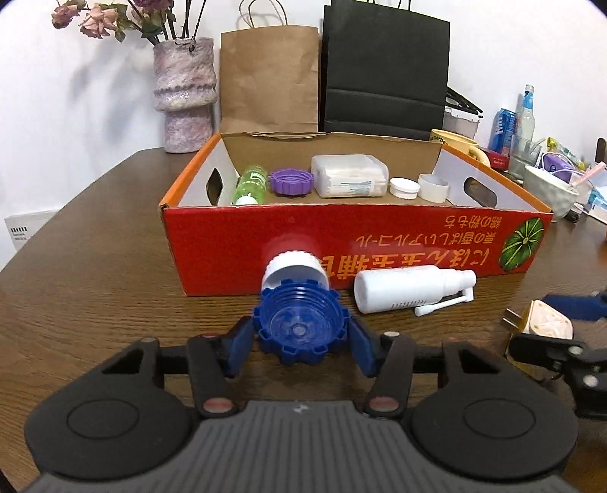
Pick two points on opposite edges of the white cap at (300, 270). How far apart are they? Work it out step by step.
Actual size ≈ 3.5 cm
Opposite edges: (265, 271), (324, 270)
Size in pixels = √((324 − 265)² + (271 − 270)²) = 59 px
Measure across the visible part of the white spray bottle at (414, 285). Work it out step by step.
Actual size ≈ 2.7 cm
Opposite edges: (413, 266), (416, 307)
Size in pixels = √((416 − 413)² + (307 − 266)²) = 41 px
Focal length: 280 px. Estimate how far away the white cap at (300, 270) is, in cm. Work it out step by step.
Depth = focal length × actual size / size in pixels = 280 × 3.5 / 59 = 16.6 cm
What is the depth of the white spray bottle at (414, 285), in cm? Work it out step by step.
Depth = focal length × actual size / size in pixels = 280 × 2.7 / 41 = 18.4 cm
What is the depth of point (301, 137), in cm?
34.8
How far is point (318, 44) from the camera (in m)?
0.450
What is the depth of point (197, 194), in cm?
20.7
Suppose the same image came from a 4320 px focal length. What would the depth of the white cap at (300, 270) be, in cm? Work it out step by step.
Depth = focal length × actual size / size in pixels = 4320 × 3.5 / 59 = 256.3 cm
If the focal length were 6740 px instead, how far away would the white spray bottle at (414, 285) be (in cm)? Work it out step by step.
Depth = focal length × actual size / size in pixels = 6740 × 2.7 / 41 = 443.9 cm
